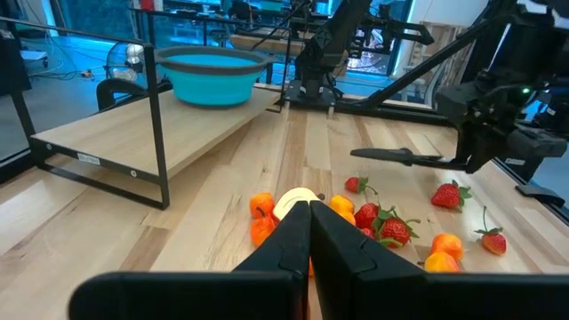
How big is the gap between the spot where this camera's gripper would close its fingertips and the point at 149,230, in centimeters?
25.9

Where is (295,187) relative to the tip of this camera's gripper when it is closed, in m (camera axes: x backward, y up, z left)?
(-0.302, -0.015, -0.003)

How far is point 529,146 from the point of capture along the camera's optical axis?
1.076 feet

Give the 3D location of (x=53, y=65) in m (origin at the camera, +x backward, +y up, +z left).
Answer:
(-3.347, 1.150, 2.730)

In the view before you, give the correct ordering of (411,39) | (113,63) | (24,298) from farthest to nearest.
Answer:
1. (113,63)
2. (411,39)
3. (24,298)

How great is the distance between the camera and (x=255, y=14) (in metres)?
3.010

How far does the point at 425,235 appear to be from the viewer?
0.348 meters

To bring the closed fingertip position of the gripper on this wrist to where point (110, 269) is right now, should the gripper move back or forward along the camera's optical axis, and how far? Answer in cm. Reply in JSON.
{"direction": "forward", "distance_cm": 15.2}

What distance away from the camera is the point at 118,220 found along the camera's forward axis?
0.316 m

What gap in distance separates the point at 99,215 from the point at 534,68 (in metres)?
0.525

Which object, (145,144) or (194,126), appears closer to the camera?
(145,144)

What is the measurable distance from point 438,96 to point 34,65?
168.71 inches

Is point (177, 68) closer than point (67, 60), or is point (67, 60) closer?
point (177, 68)

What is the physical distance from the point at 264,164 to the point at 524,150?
336 millimetres

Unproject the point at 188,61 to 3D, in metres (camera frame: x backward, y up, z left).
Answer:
(-0.551, 0.195, 0.189)

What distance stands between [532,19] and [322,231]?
405 mm

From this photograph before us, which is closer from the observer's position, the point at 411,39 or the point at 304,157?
the point at 304,157

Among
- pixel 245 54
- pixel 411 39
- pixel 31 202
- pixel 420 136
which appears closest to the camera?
pixel 31 202

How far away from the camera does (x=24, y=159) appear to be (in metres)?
0.379

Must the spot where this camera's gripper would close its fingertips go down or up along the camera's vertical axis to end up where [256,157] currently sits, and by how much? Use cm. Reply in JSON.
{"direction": "up", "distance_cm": 2.8}

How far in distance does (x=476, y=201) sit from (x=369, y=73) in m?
3.342

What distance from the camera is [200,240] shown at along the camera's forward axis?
0.999 feet

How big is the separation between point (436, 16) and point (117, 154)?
153.65 inches

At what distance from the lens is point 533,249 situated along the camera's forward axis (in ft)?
1.130

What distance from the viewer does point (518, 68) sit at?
340 mm

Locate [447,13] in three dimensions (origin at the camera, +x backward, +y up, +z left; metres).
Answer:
(-3.261, 1.709, -1.839)

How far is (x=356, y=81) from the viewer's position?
337.9 centimetres
